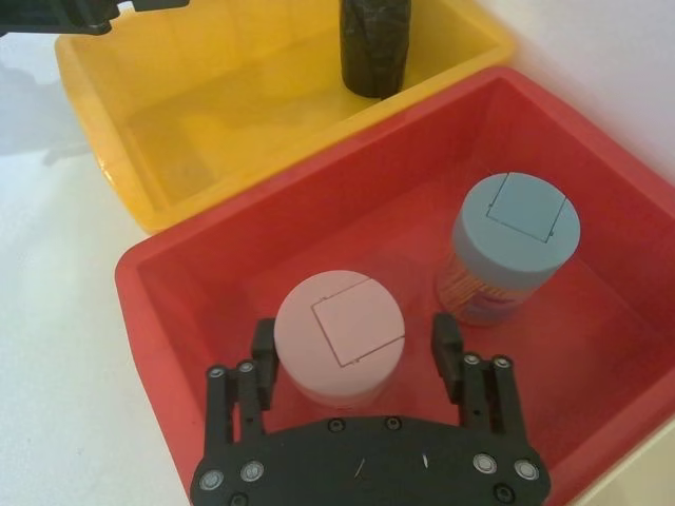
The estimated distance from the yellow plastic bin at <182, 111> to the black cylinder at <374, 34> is 15.5 centimeters.
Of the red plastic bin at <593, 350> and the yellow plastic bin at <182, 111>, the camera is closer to the red plastic bin.
